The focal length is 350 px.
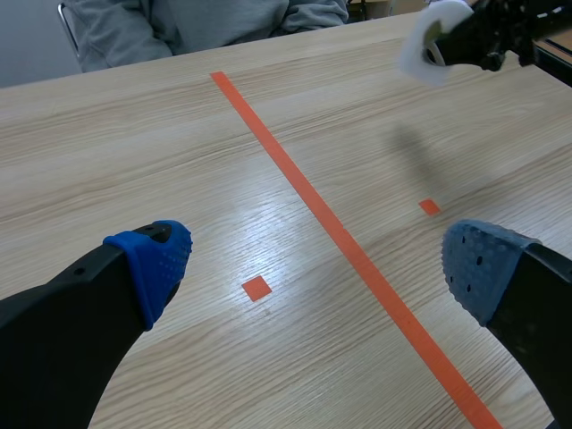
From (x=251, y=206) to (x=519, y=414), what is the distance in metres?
0.294

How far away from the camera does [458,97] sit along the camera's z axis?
52.5 cm

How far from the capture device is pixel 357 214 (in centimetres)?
37.7

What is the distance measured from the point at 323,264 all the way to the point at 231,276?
0.088m

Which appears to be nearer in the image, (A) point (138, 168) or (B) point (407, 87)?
(A) point (138, 168)

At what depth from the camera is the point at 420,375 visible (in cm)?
28.4

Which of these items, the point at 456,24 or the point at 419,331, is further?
the point at 456,24

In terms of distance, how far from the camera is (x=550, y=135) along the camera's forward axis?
1.613ft

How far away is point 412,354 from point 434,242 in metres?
0.124

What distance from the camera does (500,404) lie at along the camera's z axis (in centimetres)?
27.6

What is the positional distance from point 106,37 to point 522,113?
70.6cm

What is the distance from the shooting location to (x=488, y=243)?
0.089 meters

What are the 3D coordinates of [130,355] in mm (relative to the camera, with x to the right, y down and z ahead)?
(-125, 105, 273)

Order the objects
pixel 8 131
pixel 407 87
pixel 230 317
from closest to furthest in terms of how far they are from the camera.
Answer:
pixel 230 317 < pixel 8 131 < pixel 407 87

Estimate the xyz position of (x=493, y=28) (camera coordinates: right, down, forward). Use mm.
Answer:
(191, -181, 324)

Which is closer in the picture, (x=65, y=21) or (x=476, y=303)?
(x=476, y=303)

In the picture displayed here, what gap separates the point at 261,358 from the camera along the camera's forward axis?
0.281m

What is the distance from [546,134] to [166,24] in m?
0.656

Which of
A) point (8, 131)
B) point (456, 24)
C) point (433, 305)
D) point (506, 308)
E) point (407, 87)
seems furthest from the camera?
point (407, 87)

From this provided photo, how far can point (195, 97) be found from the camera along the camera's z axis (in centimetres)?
47.1

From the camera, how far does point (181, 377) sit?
26.8 cm

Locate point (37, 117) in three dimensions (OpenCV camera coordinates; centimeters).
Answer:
(-30.6, -12.7, 42.2)

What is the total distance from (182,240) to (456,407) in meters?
0.271
